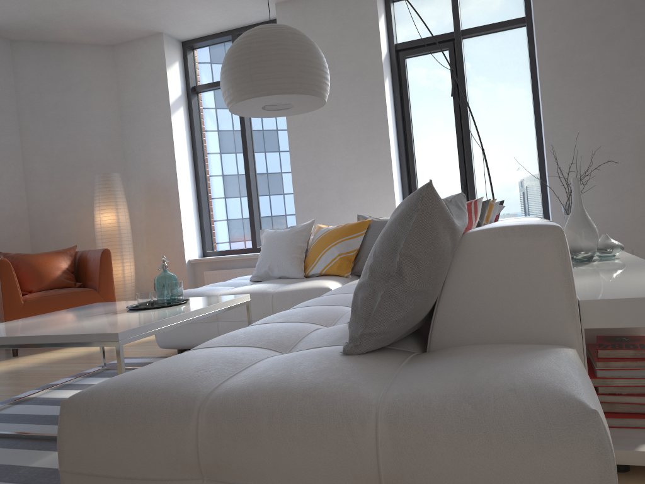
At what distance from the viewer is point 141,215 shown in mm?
6069

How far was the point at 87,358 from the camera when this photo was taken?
407 cm

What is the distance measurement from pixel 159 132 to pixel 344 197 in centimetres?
218

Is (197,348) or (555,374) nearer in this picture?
(555,374)

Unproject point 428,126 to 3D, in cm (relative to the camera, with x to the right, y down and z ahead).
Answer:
(103, -112, 543)

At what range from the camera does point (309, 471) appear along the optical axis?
114 cm

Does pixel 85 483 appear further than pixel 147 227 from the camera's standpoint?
No

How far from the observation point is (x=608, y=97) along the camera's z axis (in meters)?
4.47

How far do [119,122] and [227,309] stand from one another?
396cm

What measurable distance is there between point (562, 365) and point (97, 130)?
5816 mm

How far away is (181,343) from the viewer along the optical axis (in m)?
3.79

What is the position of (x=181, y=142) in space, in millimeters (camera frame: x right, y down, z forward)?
(-1517, -1076, 6020)

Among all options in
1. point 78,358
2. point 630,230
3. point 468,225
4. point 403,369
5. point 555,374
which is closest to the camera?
point 555,374

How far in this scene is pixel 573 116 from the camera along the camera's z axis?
4.56 meters

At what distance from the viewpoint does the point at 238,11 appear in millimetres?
5513

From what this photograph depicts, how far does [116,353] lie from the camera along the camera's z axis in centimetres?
216

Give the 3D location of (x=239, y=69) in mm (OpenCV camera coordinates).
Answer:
(-418, -869, 2817)

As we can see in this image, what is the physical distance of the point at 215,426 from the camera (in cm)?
123

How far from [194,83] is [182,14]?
0.92 metres

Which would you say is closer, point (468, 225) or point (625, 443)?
point (625, 443)

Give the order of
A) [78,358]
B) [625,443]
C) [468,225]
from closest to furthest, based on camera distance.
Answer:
[625,443]
[468,225]
[78,358]

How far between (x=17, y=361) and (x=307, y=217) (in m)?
2.71

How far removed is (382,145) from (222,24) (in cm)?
221
